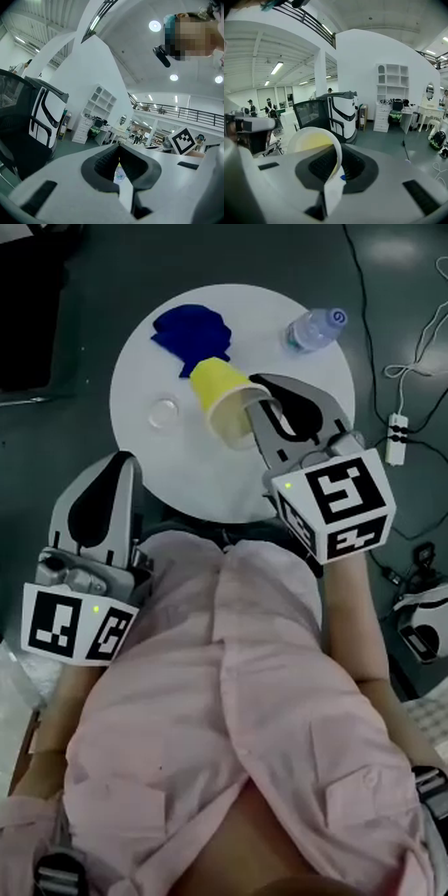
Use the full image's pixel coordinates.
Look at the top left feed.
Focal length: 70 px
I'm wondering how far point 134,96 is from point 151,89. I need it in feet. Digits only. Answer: 7.3
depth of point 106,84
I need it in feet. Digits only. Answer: 7.8
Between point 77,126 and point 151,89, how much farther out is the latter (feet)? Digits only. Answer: 11.7
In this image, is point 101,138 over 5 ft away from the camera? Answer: Yes
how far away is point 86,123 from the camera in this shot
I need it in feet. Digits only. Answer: 5.6
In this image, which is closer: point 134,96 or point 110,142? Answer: point 110,142
